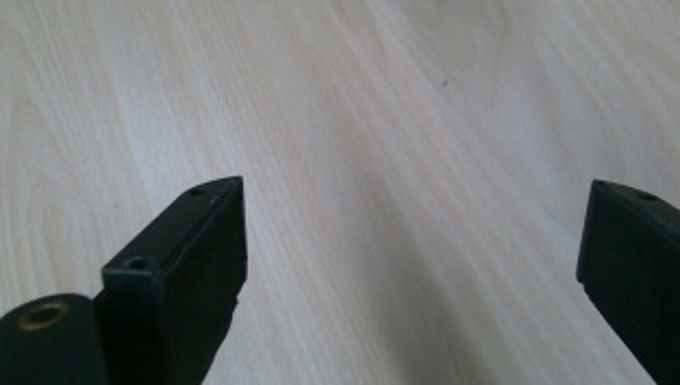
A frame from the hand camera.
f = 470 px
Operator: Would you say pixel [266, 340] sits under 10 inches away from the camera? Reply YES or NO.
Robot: YES
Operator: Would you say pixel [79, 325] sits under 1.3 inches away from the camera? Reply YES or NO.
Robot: NO
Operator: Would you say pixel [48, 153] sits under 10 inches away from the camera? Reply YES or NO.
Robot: YES
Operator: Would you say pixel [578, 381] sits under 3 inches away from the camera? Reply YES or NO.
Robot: NO
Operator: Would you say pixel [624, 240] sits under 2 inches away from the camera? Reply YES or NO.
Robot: NO
